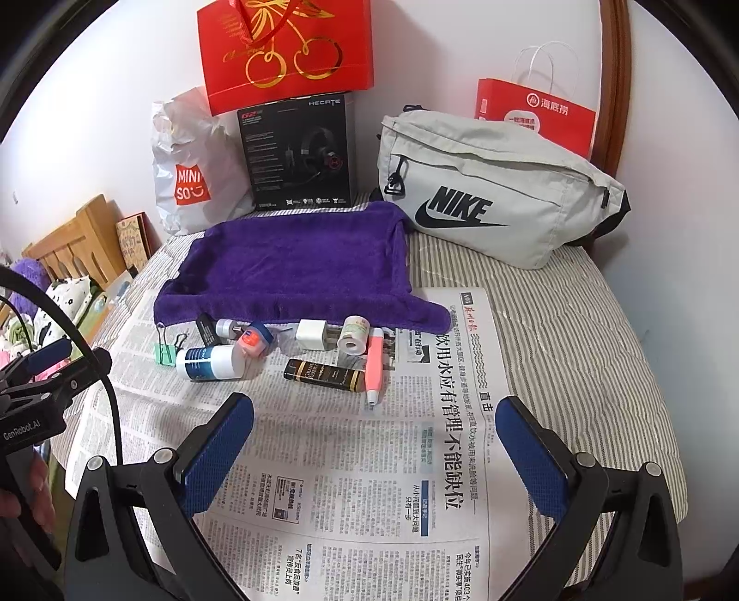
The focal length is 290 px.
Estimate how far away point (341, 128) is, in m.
0.423
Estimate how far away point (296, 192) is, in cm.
52.2
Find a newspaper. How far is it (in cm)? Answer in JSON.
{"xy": [370, 485], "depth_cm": 20.4}
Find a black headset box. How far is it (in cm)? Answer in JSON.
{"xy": [298, 153], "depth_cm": 46.0}
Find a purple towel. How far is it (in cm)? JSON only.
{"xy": [294, 264], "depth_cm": 40.8}
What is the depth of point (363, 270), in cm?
39.1
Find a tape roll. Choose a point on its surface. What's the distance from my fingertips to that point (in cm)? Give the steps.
Where the fingertips would meet: at (377, 393), depth ~ 12.9 cm
Tape roll: at (354, 336), depth ~ 28.2 cm
Ahead = object depth - fingertip depth = 28.2 - 12.9 = 15.3 cm
Right of the fingertips ~ -2.2 cm
Down from the fingertips ~ -1.5 cm
Straight-line distance = sqrt(ahead**2 + right**2 + down**2) = sqrt(15.3**2 + (-2.2)**2 + (-1.5)**2) = 15.5 cm
